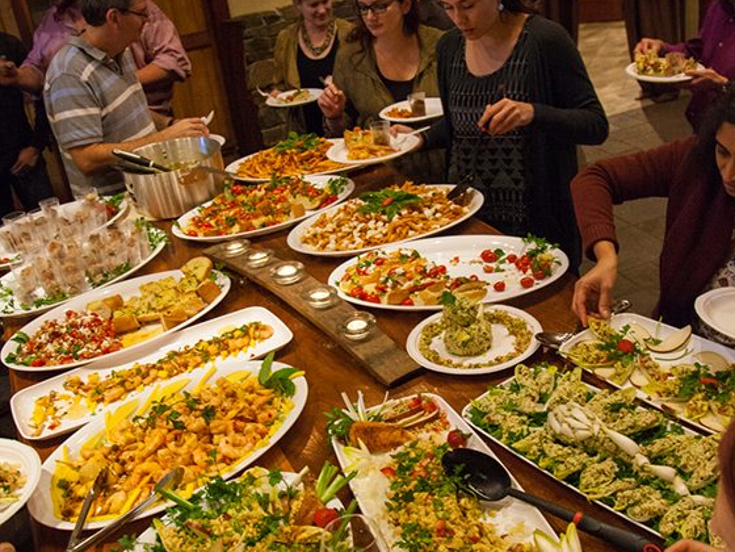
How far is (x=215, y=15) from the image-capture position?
26.6 ft

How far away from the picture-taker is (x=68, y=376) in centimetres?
277

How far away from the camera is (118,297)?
3.19 m

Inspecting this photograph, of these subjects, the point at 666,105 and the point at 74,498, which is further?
the point at 666,105

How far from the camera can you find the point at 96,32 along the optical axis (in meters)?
4.07

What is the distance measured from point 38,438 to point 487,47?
2487mm

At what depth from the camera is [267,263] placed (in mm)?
3280

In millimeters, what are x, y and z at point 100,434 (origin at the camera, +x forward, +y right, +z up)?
(2405, -801, -476)

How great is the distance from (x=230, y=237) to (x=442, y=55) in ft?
4.43

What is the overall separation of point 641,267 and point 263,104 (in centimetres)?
422

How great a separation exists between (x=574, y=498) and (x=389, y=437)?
0.52 metres

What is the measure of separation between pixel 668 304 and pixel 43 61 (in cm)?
523

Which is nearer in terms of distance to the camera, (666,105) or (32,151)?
(32,151)

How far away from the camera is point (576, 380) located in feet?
7.38

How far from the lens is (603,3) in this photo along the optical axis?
12.3 metres

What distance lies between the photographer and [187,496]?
2091 mm

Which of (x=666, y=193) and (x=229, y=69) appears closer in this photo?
(x=666, y=193)

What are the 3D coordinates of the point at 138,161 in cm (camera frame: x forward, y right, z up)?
(388, -110, 55)

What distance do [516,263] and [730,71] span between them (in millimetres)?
2846

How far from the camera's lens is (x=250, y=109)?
339 inches

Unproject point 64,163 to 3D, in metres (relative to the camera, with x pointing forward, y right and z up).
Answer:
(4.35, -1.63, 0.60)

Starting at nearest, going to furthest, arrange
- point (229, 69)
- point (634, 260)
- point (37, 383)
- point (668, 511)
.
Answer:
1. point (668, 511)
2. point (37, 383)
3. point (634, 260)
4. point (229, 69)

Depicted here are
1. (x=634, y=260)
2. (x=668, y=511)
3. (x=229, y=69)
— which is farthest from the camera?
(x=229, y=69)
